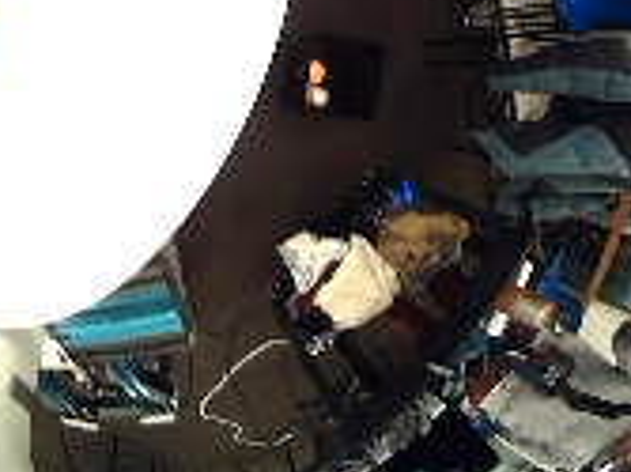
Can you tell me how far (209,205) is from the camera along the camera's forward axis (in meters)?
1.06

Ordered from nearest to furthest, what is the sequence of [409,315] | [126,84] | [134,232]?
[126,84] < [134,232] < [409,315]

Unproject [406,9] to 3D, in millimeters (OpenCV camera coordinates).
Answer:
(459, -1023, 1007)

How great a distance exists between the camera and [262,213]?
3.842ft

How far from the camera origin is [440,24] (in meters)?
1.13

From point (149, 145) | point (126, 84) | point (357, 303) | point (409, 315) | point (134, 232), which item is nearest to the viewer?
point (126, 84)

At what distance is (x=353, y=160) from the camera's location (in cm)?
124.9

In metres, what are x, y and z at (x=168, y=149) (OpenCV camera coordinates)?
(-0.158, -0.081, 0.272)

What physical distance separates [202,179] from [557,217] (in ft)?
4.14

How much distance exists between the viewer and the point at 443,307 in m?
1.45

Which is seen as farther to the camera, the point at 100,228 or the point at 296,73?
the point at 296,73

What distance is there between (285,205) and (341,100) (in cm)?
49.7

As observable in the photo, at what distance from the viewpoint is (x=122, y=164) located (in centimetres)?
25.9

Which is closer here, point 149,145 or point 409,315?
point 149,145

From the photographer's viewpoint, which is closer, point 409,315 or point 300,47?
point 300,47

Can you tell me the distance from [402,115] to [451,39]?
1.472 feet

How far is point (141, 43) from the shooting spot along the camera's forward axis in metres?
0.20

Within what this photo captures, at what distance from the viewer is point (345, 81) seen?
1000mm

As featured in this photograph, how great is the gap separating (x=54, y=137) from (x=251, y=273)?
3.638 ft

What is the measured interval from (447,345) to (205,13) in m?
0.91

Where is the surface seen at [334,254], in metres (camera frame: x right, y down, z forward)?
(0.072, 0.075, 1.148)

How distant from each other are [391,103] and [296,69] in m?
0.52

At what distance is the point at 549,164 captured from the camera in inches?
30.91
